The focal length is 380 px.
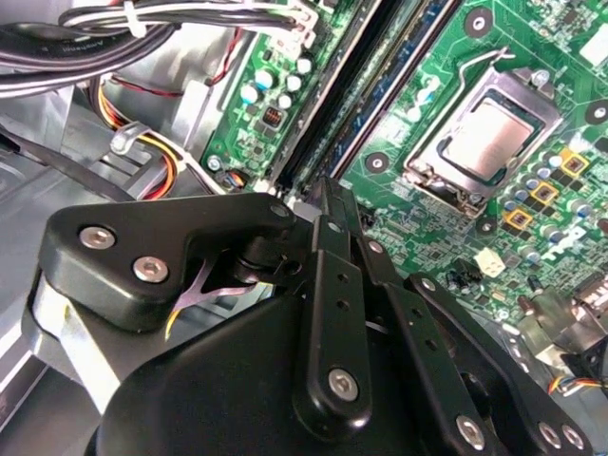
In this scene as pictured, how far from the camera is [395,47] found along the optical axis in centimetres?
16.2

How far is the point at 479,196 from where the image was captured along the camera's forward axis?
20.0 centimetres

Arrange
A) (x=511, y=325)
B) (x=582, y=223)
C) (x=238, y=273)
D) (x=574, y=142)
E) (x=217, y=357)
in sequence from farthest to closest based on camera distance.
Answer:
(x=511, y=325) > (x=582, y=223) > (x=574, y=142) > (x=238, y=273) > (x=217, y=357)

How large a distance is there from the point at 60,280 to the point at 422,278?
103 mm

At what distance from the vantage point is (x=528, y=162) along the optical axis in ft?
0.61

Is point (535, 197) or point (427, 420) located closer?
point (427, 420)

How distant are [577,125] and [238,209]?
0.17m

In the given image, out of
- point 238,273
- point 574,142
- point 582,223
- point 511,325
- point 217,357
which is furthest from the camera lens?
point 511,325

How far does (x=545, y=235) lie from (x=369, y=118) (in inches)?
4.84

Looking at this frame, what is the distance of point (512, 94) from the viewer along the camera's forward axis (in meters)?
0.17

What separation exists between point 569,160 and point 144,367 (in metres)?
0.21

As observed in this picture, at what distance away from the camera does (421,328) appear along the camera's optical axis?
0.09 m

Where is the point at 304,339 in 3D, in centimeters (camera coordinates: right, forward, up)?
(0.0, 7.5, -2.3)

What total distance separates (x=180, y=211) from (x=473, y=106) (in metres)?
0.14

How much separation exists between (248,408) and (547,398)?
7.8cm

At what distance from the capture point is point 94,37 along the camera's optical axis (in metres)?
0.12

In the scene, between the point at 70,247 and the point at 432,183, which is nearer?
the point at 70,247

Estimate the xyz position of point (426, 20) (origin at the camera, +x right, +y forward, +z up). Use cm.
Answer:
(5.1, 15.5, 8.5)

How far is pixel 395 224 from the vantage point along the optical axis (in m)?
0.21

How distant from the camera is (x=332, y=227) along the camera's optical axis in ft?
0.42

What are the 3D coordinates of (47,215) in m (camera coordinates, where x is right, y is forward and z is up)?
(-0.085, 0.124, 0.003)

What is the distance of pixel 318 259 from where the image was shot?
0.10 meters

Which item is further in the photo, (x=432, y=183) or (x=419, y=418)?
(x=432, y=183)
